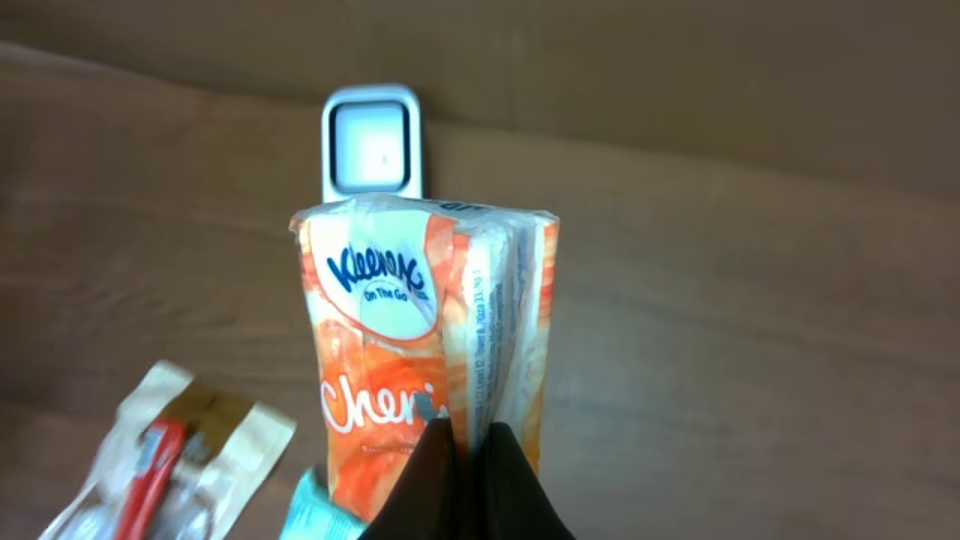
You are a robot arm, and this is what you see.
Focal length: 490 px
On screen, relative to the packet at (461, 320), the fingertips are lower.
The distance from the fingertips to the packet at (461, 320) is 28 mm.
